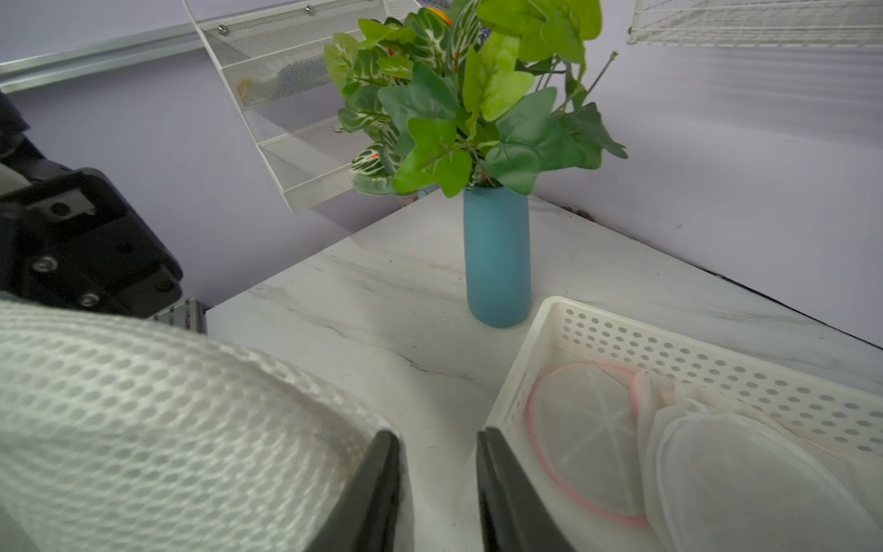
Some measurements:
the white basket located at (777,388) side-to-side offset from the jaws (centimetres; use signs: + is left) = -33.2
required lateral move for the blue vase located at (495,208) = right
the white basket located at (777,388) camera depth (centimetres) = 30.2
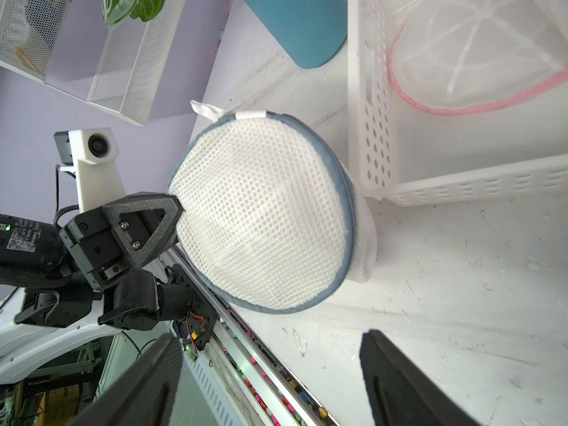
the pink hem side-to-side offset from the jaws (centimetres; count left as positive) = -20.1
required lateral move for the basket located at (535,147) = right
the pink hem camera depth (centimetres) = 21.0
